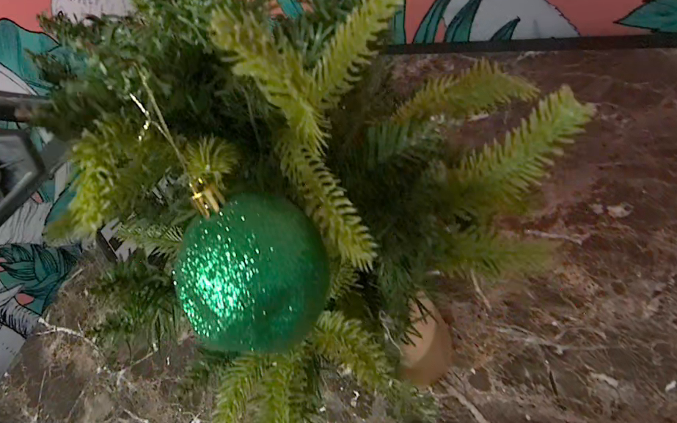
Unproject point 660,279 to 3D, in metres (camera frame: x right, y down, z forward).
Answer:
(0.227, 0.044, 0.431)

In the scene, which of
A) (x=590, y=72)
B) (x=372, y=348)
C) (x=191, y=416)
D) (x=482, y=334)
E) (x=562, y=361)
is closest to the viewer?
(x=372, y=348)

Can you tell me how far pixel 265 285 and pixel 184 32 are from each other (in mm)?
100

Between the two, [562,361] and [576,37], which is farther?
[576,37]

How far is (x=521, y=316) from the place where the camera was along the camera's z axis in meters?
0.45

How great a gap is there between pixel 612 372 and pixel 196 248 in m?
0.35

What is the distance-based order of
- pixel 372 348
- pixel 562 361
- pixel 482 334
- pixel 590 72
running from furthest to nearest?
pixel 590 72 > pixel 482 334 > pixel 562 361 > pixel 372 348

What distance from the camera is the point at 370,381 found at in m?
0.23

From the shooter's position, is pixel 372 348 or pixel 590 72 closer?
pixel 372 348

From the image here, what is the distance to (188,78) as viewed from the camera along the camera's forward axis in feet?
0.62

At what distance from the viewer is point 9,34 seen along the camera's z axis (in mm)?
615

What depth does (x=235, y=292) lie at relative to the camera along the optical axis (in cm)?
15.7

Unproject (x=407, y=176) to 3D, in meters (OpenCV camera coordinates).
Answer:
(0.029, -0.016, 0.240)

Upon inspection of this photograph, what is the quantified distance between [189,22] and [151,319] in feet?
0.45

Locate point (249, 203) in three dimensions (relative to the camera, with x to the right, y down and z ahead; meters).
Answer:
(-0.032, -0.003, 0.171)

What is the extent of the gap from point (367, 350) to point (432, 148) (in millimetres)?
90

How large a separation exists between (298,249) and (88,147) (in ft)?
0.25

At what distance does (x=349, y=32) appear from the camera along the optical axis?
0.18 m

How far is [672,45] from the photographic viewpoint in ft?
1.73

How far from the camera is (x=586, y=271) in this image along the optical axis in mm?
451

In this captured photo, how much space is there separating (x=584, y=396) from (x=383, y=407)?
0.14 meters

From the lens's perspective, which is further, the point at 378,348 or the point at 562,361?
the point at 562,361

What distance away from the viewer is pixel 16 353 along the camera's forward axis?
2.380ft
